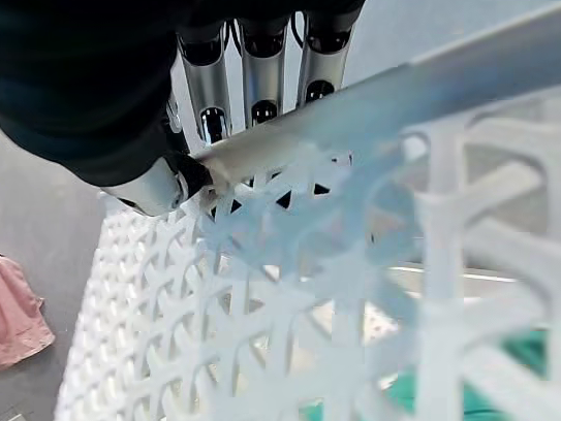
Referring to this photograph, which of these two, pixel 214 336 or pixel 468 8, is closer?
pixel 214 336

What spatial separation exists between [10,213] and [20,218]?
28mm

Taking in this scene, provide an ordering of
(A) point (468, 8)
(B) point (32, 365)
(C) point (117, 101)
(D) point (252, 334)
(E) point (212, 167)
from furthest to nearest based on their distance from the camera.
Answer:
(B) point (32, 365) > (A) point (468, 8) > (E) point (212, 167) > (D) point (252, 334) > (C) point (117, 101)

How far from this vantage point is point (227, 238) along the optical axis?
0.101 m

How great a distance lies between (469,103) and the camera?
75 mm

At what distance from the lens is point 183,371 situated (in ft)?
0.297

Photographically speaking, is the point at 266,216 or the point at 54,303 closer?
the point at 266,216

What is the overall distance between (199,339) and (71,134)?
0.208 feet

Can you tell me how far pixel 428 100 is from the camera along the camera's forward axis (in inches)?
3.02

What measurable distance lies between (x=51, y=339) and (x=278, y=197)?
1271mm

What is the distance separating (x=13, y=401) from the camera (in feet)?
3.094

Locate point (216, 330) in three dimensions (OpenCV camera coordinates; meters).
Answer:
(-0.018, 0.033, 0.087)

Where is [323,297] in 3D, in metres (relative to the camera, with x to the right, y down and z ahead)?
(0.008, 0.017, 0.063)

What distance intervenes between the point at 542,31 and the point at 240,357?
8.7 cm

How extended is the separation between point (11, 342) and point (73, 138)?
4.205 ft

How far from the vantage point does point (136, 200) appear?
91mm

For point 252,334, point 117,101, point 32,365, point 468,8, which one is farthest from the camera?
point 32,365

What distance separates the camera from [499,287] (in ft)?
0.147

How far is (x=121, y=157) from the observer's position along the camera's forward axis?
6.8 centimetres

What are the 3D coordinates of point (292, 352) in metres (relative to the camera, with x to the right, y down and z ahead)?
(0.002, 0.028, 0.064)

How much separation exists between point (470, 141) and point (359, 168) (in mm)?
23

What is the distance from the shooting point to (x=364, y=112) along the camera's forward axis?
0.268 ft

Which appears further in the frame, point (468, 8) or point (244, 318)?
point (468, 8)
